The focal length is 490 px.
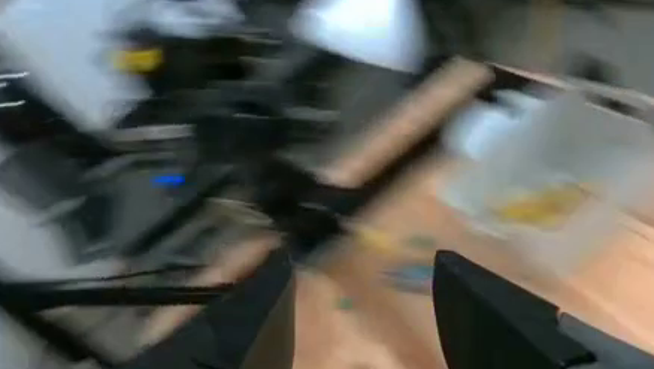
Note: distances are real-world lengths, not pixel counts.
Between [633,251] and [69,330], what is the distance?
2.242 ft

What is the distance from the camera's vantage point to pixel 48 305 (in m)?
0.634

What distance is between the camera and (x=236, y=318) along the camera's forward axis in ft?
0.232

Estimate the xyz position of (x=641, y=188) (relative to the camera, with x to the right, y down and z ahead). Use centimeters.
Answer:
(28.9, 0.4, 44.3)

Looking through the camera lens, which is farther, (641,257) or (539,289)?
(539,289)

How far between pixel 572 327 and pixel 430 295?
0.483 m

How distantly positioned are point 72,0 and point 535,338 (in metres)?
3.370

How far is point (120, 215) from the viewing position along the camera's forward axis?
1256 mm

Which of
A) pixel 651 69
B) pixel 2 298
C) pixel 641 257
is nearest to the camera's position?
pixel 641 257

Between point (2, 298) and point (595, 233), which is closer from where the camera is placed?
point (595, 233)

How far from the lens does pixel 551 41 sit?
7.970 ft

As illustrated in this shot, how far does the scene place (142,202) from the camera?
1.229 metres

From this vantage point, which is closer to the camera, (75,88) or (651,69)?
(651,69)

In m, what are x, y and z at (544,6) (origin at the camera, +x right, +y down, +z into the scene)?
(1.230, -1.007, 2.734)

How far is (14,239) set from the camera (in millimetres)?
3003

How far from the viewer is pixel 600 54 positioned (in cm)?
211.1

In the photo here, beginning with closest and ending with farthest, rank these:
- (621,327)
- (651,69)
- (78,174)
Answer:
(621,327) → (651,69) → (78,174)

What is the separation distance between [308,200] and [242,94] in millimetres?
297

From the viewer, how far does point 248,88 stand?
1.397 feet

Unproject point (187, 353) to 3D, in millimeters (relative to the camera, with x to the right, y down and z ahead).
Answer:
(-18, 21, 61)

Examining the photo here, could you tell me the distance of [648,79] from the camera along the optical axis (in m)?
1.825

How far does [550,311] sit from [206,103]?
14.23 inches

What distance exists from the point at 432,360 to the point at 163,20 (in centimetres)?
41.3
